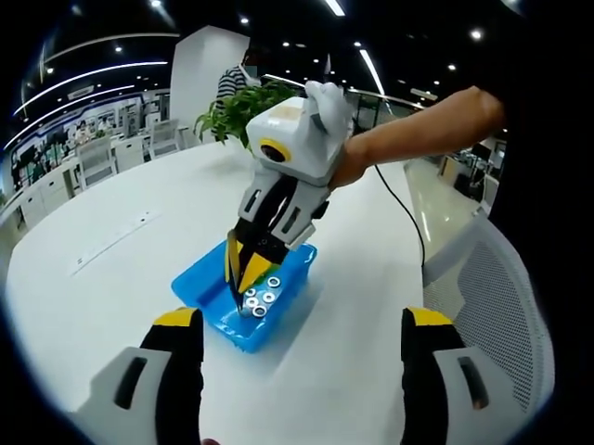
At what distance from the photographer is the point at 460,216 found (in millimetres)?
2498

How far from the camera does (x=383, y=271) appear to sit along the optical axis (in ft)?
1.049

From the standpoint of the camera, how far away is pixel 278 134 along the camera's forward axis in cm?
12.8

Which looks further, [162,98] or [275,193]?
[162,98]

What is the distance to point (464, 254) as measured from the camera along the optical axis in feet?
0.848

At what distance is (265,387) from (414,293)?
266 mm

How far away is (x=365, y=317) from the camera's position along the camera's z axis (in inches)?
9.38

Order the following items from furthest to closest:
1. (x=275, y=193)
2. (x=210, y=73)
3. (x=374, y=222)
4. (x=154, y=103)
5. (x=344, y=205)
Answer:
(x=154, y=103), (x=210, y=73), (x=344, y=205), (x=374, y=222), (x=275, y=193)

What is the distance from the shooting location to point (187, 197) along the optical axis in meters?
0.474

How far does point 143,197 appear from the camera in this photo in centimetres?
44.6

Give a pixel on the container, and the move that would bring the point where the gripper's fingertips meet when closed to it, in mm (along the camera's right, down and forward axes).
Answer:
(228, 318), offset (-94, 61, 98)

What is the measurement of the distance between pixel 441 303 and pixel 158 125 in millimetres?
3118

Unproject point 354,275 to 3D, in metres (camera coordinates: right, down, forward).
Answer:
(0.087, 0.086, 0.306)

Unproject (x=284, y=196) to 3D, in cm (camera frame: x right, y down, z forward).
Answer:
(-1.8, -2.9, 20.9)

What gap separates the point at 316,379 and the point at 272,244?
15.7cm

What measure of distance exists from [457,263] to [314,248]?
0.886ft

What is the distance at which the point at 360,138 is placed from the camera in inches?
8.23
